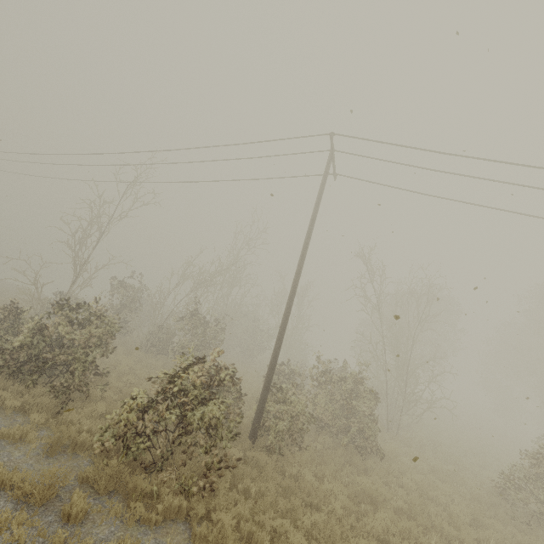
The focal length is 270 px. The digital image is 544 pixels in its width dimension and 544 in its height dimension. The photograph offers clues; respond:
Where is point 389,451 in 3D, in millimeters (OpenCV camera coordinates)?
(5532, 8448, 12781)

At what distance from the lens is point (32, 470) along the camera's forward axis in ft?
19.0

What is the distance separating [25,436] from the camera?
664 cm

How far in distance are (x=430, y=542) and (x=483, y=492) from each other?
21.0ft

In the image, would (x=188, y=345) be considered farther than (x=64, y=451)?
Yes

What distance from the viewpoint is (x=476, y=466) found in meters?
14.3

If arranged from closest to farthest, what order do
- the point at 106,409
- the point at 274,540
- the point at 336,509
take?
the point at 274,540
the point at 336,509
the point at 106,409

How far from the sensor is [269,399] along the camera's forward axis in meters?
10.0

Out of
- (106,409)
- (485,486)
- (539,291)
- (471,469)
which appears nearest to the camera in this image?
(106,409)

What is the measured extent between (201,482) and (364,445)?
7.87 m

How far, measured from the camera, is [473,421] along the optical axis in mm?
31234

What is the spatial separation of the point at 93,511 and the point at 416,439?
17.1 m

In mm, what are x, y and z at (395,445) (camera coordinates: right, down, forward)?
(6021, 8463, 13242)

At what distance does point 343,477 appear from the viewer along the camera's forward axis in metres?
9.25

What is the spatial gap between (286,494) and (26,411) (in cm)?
805

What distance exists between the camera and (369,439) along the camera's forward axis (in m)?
11.2

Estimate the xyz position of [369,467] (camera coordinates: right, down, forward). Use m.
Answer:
(3.80, 7.61, 10.61)

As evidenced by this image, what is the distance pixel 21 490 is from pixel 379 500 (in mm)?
8837

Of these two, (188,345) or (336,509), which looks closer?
(336,509)

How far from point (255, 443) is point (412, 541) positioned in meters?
4.95

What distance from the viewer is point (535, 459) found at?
9508 mm

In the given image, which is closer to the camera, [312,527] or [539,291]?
[312,527]

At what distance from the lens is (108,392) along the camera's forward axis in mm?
10023
